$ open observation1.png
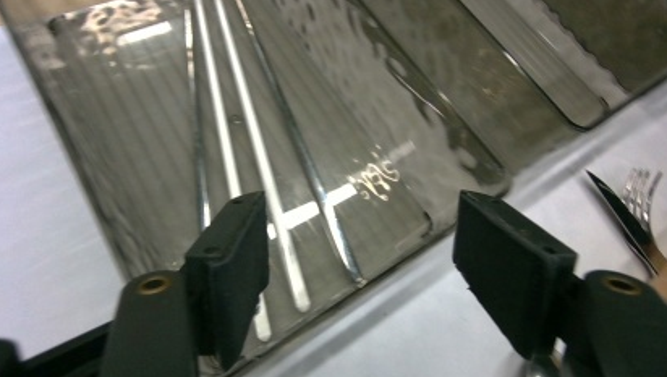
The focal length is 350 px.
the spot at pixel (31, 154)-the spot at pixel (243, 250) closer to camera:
The spot at pixel (243, 250)
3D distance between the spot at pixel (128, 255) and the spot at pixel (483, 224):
0.179 meters
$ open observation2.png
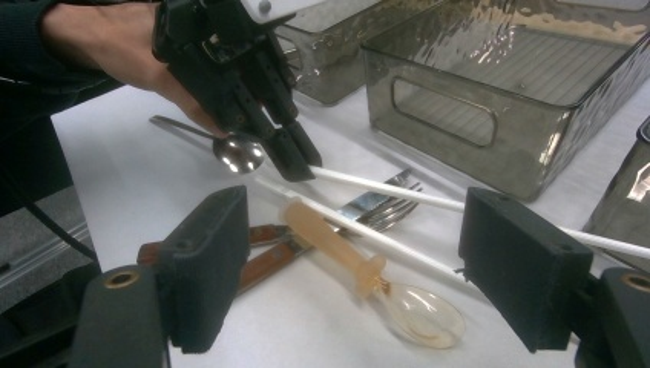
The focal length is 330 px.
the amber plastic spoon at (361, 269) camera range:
0.191 meters
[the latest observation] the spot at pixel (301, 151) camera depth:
0.241 meters
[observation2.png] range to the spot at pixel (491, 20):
0.365 meters
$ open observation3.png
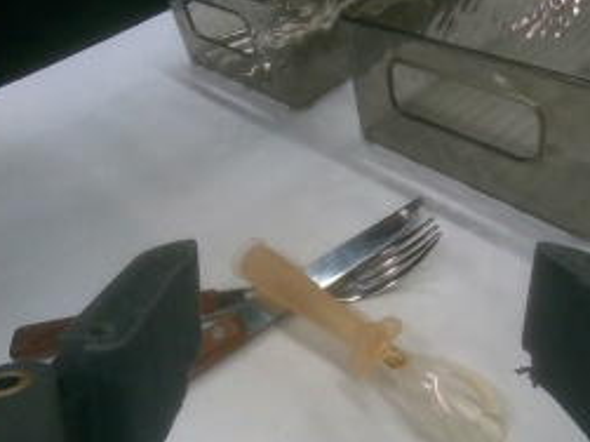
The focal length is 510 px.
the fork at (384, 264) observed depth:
0.232 meters
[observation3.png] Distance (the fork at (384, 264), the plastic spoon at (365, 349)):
0.055 meters
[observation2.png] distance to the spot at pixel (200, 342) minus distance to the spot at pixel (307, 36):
-0.226 meters
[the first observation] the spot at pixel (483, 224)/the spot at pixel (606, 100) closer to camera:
The spot at pixel (483, 224)
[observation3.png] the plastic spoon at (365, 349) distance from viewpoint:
0.188 meters
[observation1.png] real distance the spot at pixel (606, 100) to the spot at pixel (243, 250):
0.343 meters
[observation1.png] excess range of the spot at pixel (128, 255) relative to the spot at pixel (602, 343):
0.133 meters
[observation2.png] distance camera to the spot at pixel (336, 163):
0.281 meters
